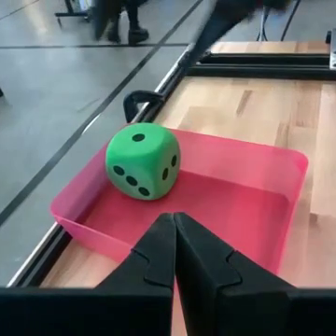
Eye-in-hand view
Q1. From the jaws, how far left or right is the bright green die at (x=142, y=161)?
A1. Should be 0.016 m to the left.

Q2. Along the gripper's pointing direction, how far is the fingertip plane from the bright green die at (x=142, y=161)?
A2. Around 0.255 m forward.

